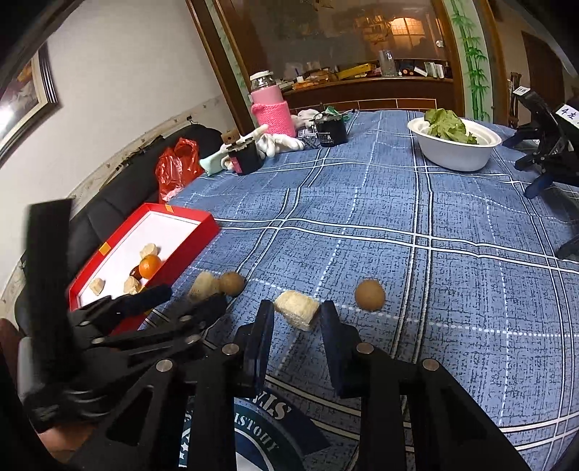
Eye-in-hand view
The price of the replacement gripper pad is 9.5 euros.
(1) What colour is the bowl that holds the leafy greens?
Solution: White
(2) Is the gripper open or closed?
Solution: The gripper is closed around a pale object.
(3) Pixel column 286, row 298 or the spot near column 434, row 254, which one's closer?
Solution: pixel column 286, row 298
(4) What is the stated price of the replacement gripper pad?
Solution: The replacement gripper pad is priced at 9.5 euros.
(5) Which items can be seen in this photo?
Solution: The photo shows a robot gripper, a tray with several small items, a bowl of leafy greens, a bottle, a red plastic bag and small round objects on a cloth-covered table.
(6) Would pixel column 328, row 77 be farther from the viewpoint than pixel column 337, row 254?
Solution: yep
